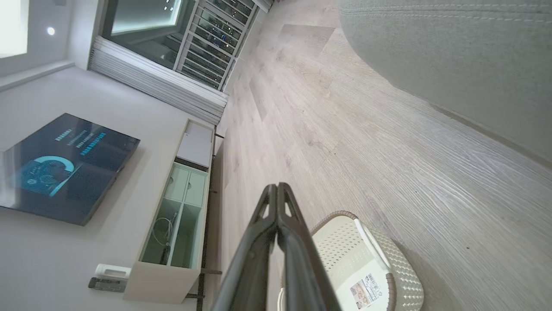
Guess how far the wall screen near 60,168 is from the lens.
1601 mm from the camera.
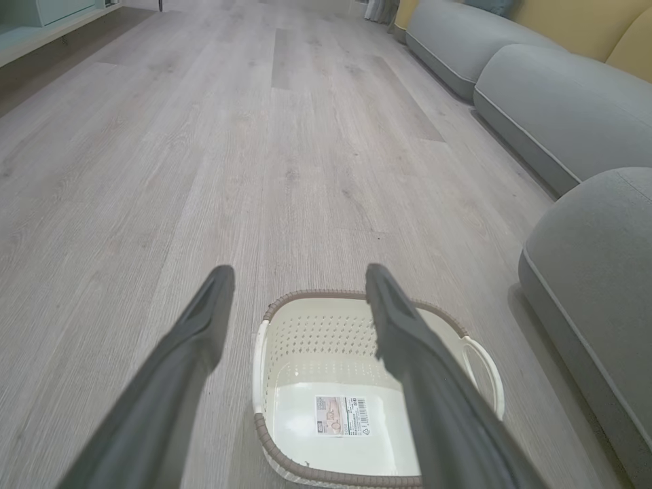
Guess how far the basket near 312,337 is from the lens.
543 mm from the camera.
